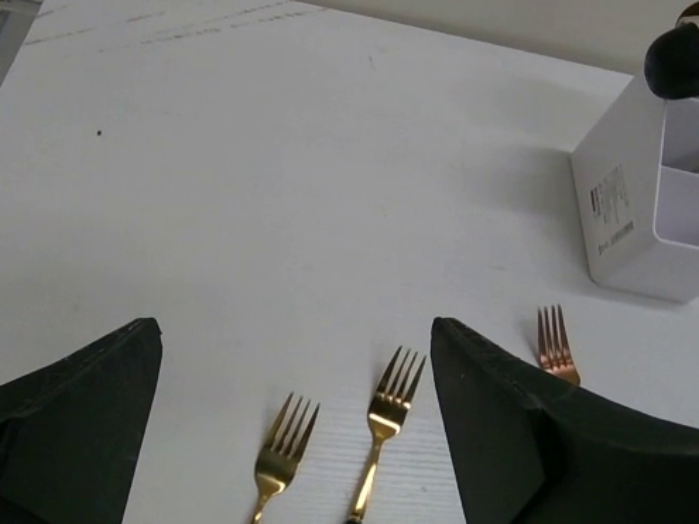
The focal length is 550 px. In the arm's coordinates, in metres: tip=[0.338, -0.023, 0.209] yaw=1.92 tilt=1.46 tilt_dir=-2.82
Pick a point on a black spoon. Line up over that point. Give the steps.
Black spoon: pixel (679, 60)
Spot straight below the gripper: (236, 481)
Offset right in the picture ≈ 0.258 m
Offset up in the picture ≈ 0.237 m
Picture right, in the arm's axes = (cos(yaw), sin(yaw)) = (cos(1.92), sin(1.92)) = (-0.342, 0.940)
Picture up, in the arm's axes = (-sin(yaw), cos(yaw)) = (-0.940, -0.342)
Move = offset right * picture right + offset up * picture up = 0.258 * (-0.342, 0.940) + 0.237 * (-0.940, -0.342) = (-0.311, 0.161) m
Goal = tip + move = (0.338, -0.023) + (-0.311, 0.161) = (0.027, 0.138) m
Distance to move = sqrt((-0.311)^2 + 0.161^2) = 0.350 m
Lined up before moving (within 0.02 m)? 0.350 >= 0.02, so no
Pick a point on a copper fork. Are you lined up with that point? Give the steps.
Copper fork: pixel (552, 343)
Spot straight below the gripper: (236, 481)
Offset right in the picture ≈ 0.220 m
Offset up in the picture ≈ 0.101 m
Picture right, in the arm's axes = (cos(yaw), sin(yaw)) = (cos(1.92), sin(1.92)) = (-0.342, 0.940)
Picture up, in the arm's axes = (-sin(yaw), cos(yaw)) = (-0.940, -0.342)
Move = offset right * picture right + offset up * picture up = 0.220 * (-0.342, 0.940) + 0.101 * (-0.940, -0.342) = (-0.170, 0.172) m
Goal = tip + move = (0.338, -0.023) + (-0.170, 0.172) = (0.168, 0.149) m
Distance to move = sqrt((-0.170)^2 + 0.172^2) = 0.242 m
Lined up (within 0.02 m)? 0.242 >= 0.02, so no
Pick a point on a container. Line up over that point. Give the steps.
Container: pixel (670, 204)
Spot straight below the gripper: (236, 481)
Offset right in the picture ≈ 0.300 m
Offset up in the picture ≈ 0.191 m
Picture right, in the arm's axes = (cos(yaw), sin(yaw)) = (cos(1.92), sin(1.92)) = (-0.342, 0.940)
Picture up, in the arm's axes = (-sin(yaw), cos(yaw)) = (-0.940, -0.342)
Move = offset right * picture right + offset up * picture up = 0.300 * (-0.342, 0.940) + 0.191 * (-0.940, -0.342) = (-0.282, 0.217) m
Goal = tip + move = (0.338, -0.023) + (-0.282, 0.217) = (0.056, 0.194) m
Distance to move = sqrt((-0.282)^2 + 0.217^2) = 0.356 m
Lined up before moving (within 0.02 m)? 0.356 >= 0.02, so no
